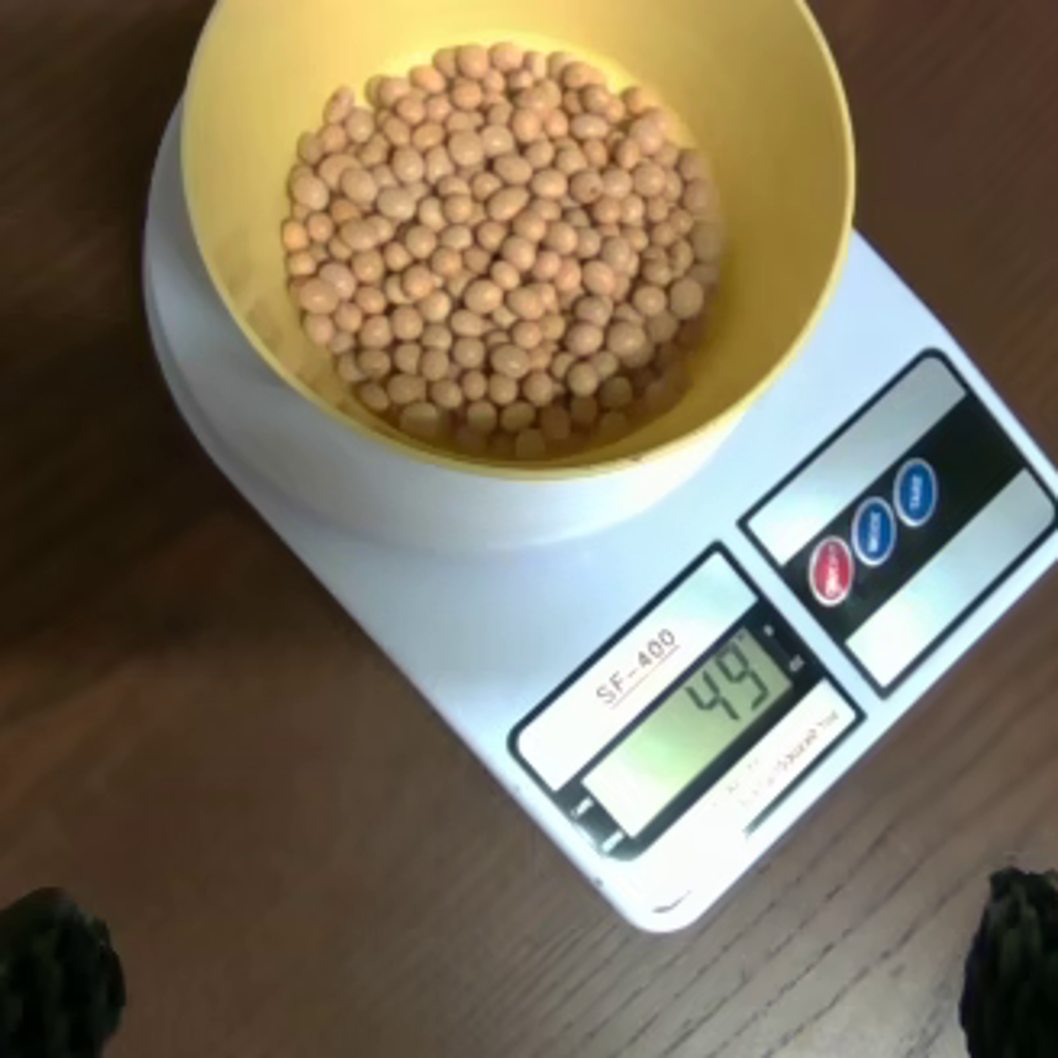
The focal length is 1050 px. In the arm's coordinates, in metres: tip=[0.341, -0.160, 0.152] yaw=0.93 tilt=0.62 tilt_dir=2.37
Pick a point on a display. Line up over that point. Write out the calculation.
Display: at (737, 688)
Where the gripper would land: (479, 828)
Offset right in the image ≈ 0.058 m
Offset up in the image ≈ 0.033 m
Image right, in the arm's axes = (cos(yaw), sin(yaw)) = (cos(0.93), sin(0.93)) = (0.598, 0.802)
Image up, in the arm's axes = (-sin(yaw), cos(yaw)) = (-0.802, 0.598)
Move = offset right · image right + offset up · image up = 0.058 · (0.598, 0.802) + 0.033 · (-0.802, 0.598) = (0.008, 0.066) m
New position = tip + move = (0.341, -0.160) + (0.008, 0.066) = (0.349, -0.094) m
Length of the move = √(0.008² + 0.066²) = 0.066 m
Lined up before the move (within 0.02 m)? 0.066 ≥ 0.02, so no
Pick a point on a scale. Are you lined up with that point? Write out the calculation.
Scale: at (672, 662)
Where the gripper would land: (479, 828)
Offset right in the image ≈ 0.042 m
Offset up in the image ≈ 0.039 m
Image right, in the arm's axes = (cos(yaw), sin(yaw)) = (cos(0.93), sin(0.93)) = (0.598, 0.802)
Image up, in the arm's axes = (-sin(yaw), cos(yaw)) = (-0.802, 0.598)
Move = offset right · image right + offset up · image up = 0.042 · (0.598, 0.802) + 0.039 · (-0.802, 0.598) = (-0.006, 0.057) m
New position = tip + move = (0.341, -0.160) + (-0.006, 0.057) = (0.335, -0.103) m
Length of the move = √((-0.006)² + 0.057²) = 0.057 m
Lined up (within 0.02 m)? 0.057 ≥ 0.02, so no
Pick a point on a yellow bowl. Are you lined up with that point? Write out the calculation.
Yellow bowl: at (727, 59)
Where the gripper would land: (479, 828)
Offset right in the image ≈ 0.043 m
Offset up in the image ≈ 0.156 m
Image right, in the arm's axes = (cos(yaw), sin(yaw)) = (cos(0.93), sin(0.93)) = (0.598, 0.802)
Image up, in the arm's axes = (-sin(yaw), cos(yaw)) = (-0.802, 0.598)
Move = offset right · image right + offset up · image up = 0.043 · (0.598, 0.802) + 0.156 · (-0.802, 0.598) = (-0.099, 0.128) m
New position = tip + move = (0.341, -0.160) + (-0.099, 0.128) = (0.242, -0.032) m
Length of the move = √((-0.099)² + 0.128²) = 0.162 m
Lined up (within 0.02 m)? 0.162 ≥ 0.02, so no
